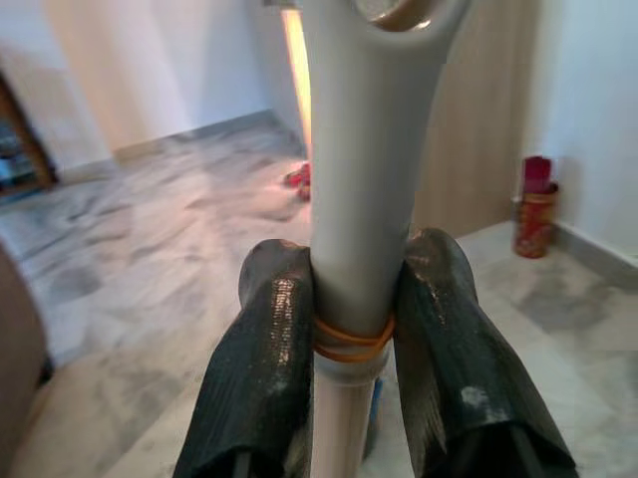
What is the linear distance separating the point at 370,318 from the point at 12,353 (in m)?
1.13

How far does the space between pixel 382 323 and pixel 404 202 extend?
27 mm

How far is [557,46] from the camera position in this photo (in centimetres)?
107.1

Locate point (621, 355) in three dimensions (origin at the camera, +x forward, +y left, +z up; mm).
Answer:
(952, -701, -277)

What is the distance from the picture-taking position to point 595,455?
2.765ft

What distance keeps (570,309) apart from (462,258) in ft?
3.81

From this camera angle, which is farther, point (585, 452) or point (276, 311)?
point (585, 452)

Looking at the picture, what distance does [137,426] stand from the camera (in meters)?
0.98

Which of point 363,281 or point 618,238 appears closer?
point 363,281

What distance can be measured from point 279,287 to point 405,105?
37 mm

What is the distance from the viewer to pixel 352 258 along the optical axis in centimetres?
7.7

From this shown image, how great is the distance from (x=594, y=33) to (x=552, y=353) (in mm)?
776

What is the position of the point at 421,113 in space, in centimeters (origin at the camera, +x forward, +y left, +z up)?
(6.6, -1.6, 2.0)

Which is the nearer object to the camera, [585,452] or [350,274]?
[350,274]

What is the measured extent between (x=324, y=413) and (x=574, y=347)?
108.6cm

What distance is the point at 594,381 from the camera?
0.92 m

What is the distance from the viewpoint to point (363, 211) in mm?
72

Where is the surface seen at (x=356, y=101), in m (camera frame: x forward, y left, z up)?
(0.061, -0.005, 0.021)

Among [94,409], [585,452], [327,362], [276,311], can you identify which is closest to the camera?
[276,311]

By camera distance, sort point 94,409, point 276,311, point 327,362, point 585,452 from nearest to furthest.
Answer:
point 276,311, point 327,362, point 585,452, point 94,409

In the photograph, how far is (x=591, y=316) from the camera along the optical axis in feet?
3.42

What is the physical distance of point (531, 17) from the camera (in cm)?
105.7

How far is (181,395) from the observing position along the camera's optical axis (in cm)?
103.8
